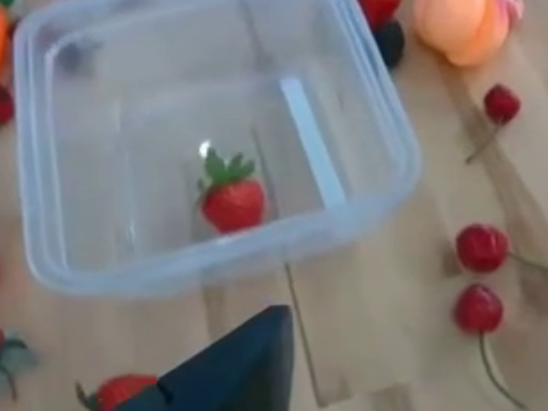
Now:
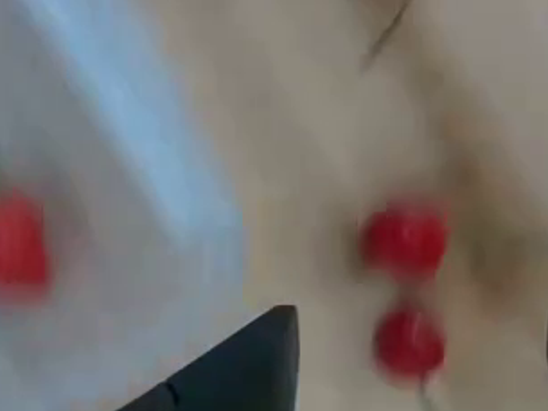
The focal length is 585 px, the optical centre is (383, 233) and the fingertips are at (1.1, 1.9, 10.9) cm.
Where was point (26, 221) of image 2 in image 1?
[259, 190]
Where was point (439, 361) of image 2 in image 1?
[496, 325]
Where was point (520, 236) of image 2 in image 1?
out of view
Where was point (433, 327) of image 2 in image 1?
[495, 298]
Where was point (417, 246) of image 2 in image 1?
[487, 249]
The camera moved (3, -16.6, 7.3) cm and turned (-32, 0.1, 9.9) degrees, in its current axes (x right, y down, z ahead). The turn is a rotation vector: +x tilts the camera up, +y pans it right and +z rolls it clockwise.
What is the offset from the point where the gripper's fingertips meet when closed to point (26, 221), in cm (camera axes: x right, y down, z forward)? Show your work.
Same point in image 1: (259, 190)
Lens distortion: small
Without the rotation = (259, 190) rotated by (32, -0.1, -9.9) degrees = (191, -162)
Disparity in y = -162 - 221 = -383 px
Pixels from centre = -162 - 233 = -395 px
Depth = (focal length · move down - pixels from centre · move ahead) / disparity = (585 · (-16.6) - (-395) · 7.3) / (-383) = (-9711 - (-2883.5)) / (-383) = -6827.5 / (-383) = 17.8 cm
Right of the camera = (x - centre x) · depth / focal length = (26 - 383) · 17.8 / 585 = -10.9 cm
Down from the camera = (y - centre y) · depth / focal length = (221 - 233) · 17.8 / 585 = -0.4 cm
From the fingertips = (right, down, depth) - fingertips = (-10.9, -0.4, 17.8) - (1.1, 1.9, 10.9) = (-12.0, -2.3, 6.9) cm
Is that point where the fingertips would close? no
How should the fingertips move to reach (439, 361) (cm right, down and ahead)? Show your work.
Same point in image 1: (496, 325)
Lens distortion: small
Without the rotation = (496, 325) rotated by (32, -0.1, -9.9) degrees = (489, -38)
Disparity in y = -38 - 361 = -399 px
Pixels from centre = -38 - 233 = -271 px
Depth = (focal length · move down - pixels from centre · move ahead) / disparity = (585 · (-16.6) - (-271) · 7.3) / (-399) = (-9711 - (-1978.3)) / (-399) = -7732.7 / (-399) = 19.4 cm
Right of the camera = (x - centre x) · depth / focal length = (439 - 383) · 19.4 / 585 = 1.9 cm
Down from the camera = (y - centre y) · depth / focal length = (361 - 233) · 19.4 / 585 = 4.2 cm
From the fingertips = (right, down, depth) - fingertips = (1.9, 4.2, 19.4) - (1.1, 1.9, 10.9) = (0.8, 2.3, 8.5) cm
Is that point where the fingertips would close? no
